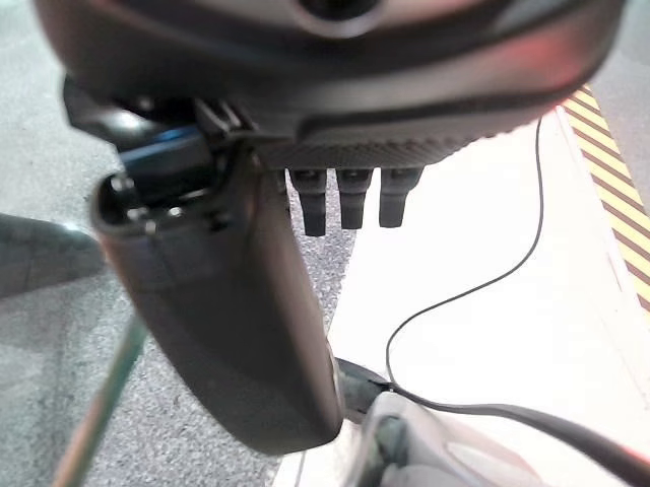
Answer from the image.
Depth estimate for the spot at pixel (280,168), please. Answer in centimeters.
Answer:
6.3 cm.
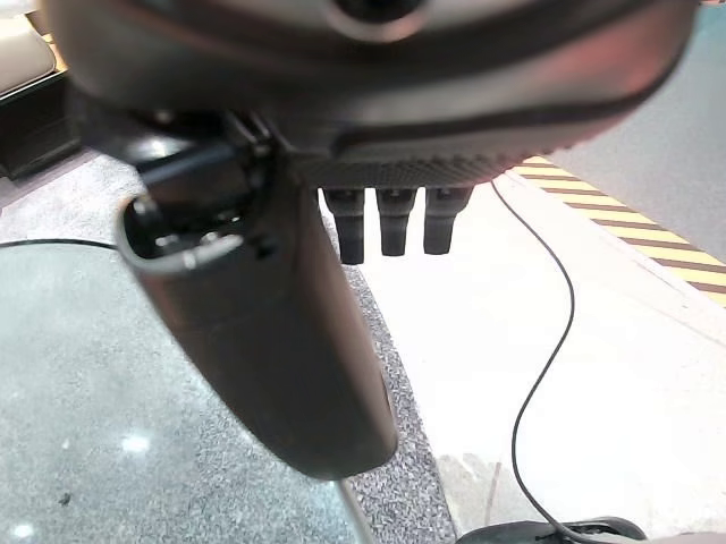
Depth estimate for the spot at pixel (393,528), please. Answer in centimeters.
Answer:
40.1 cm.
